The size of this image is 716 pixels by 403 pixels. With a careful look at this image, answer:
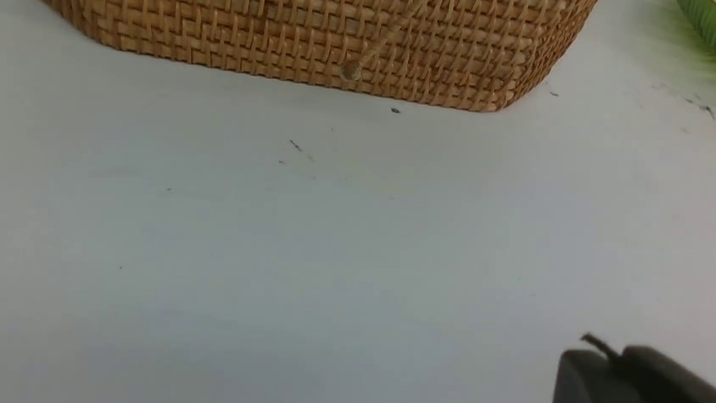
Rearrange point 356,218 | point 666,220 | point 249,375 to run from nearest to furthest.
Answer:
point 249,375, point 356,218, point 666,220

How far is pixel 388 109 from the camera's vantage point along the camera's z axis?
0.352m

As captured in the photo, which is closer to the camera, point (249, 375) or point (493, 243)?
point (249, 375)

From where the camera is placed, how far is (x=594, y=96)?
17.63 inches

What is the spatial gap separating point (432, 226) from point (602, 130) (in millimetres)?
157

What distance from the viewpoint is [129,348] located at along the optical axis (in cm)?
21.8

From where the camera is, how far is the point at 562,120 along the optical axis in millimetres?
414

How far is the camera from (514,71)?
1.122ft

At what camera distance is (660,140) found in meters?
0.438

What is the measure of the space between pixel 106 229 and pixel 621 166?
0.882ft

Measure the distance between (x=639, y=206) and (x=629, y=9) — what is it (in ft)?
0.749

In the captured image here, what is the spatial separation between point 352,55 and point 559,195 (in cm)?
11.8

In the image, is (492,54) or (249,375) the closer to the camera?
(249,375)

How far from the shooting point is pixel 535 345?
0.936 feet

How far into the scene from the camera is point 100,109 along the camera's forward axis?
0.285 m

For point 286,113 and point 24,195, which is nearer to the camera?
point 24,195

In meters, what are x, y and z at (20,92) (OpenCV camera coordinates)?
(-0.124, -0.040, 0.276)

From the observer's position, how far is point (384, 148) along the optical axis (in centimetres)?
33.2

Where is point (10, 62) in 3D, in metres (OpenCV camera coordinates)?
(-0.132, -0.053, 0.285)

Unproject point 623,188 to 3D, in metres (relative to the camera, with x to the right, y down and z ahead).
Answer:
(0.130, -0.006, 0.388)

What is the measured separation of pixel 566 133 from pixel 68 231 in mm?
263

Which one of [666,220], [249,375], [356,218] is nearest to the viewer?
[249,375]

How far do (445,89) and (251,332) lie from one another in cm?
15.8
